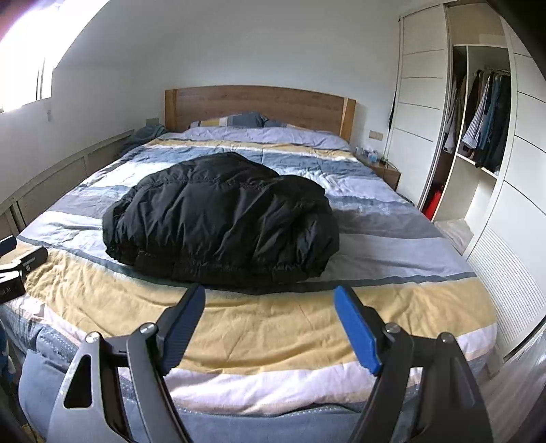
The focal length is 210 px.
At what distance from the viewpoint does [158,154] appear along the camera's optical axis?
3.731 ft

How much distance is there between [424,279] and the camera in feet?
1.406

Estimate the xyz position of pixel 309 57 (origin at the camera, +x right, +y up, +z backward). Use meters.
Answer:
(0.381, 1.656, -1.451)

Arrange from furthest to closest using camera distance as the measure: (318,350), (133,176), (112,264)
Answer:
(133,176) > (112,264) > (318,350)

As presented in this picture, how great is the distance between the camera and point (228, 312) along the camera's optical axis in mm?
336

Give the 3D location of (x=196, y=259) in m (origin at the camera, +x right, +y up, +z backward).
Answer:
(-0.119, -0.048, -0.322)

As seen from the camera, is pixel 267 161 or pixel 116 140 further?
pixel 116 140

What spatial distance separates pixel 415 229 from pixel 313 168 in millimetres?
640

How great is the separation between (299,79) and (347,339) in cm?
208.1

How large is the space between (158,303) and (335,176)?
95.9cm

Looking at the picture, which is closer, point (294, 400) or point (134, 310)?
point (294, 400)

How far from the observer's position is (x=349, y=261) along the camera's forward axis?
0.472 m

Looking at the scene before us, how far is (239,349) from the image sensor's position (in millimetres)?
281

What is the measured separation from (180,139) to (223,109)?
0.542m

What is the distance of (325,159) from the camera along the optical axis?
4.203 feet

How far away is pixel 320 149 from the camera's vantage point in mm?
1535

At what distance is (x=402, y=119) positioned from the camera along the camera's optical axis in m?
1.608

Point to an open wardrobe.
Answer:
(477,130)
